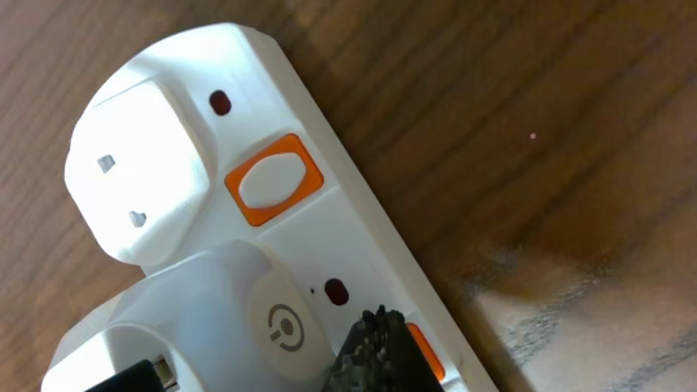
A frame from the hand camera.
I'd like to know the distance between pixel (x=684, y=321) and pixel (x=158, y=54). In centimetres, please. Use a full sentence. From pixel (x=684, y=321) to pixel (x=158, y=54) it is 14.3 centimetres.
I'd like to know the distance between pixel (x=393, y=293) and pixel (x=583, y=47). In centimetres, please. Use a full sentence. From pixel (x=393, y=293) to pixel (x=583, y=47) it is 7.1 centimetres.
I'd like to know the distance between pixel (x=337, y=242) and pixel (x=254, y=34). In centimetres, please. Use a full sentence. From pixel (x=337, y=242) to pixel (x=254, y=34) it is 5.9 centimetres.
